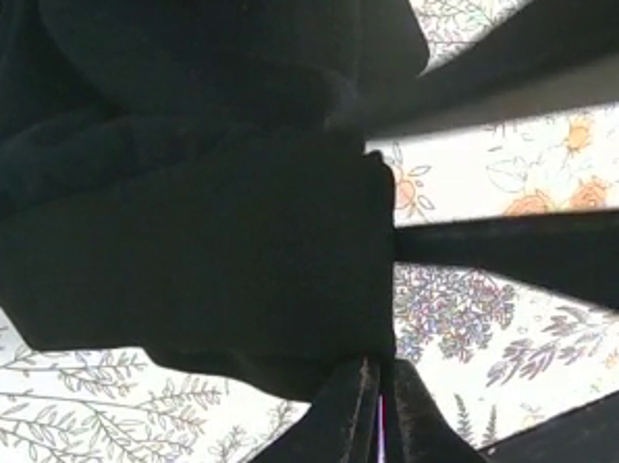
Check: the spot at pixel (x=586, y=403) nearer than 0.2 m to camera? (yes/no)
No

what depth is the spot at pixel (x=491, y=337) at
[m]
0.385 m

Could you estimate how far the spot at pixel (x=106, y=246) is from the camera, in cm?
18.8 cm

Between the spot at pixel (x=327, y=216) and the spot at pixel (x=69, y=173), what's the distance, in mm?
82 mm

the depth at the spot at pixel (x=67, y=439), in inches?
11.5 in

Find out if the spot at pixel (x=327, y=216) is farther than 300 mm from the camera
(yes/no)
No

